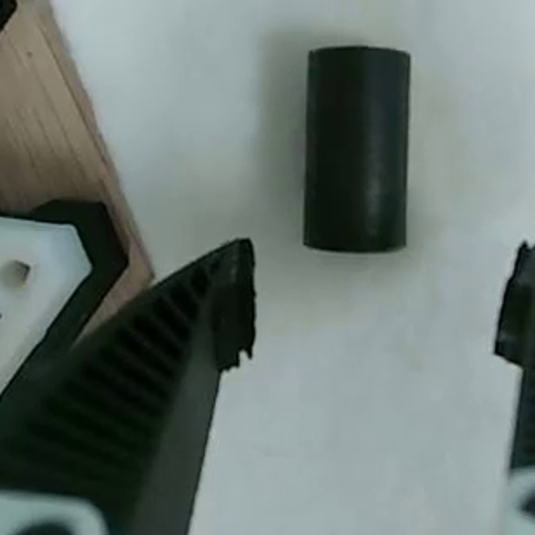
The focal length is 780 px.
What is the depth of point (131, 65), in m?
0.151
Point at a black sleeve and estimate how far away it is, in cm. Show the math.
Position in the image: (356, 146)
Endpoints: (354, 253), (359, 46)
Span in pixels = √((359 - 354)² + (253 - 46)²) = 207 px
Physical span ≈ 3.6 cm
Depth = focal length × physical span / span in pixels = 780 × 3.6 / 207 = 13.6 cm
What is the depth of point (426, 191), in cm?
14.8
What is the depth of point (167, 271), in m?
0.150
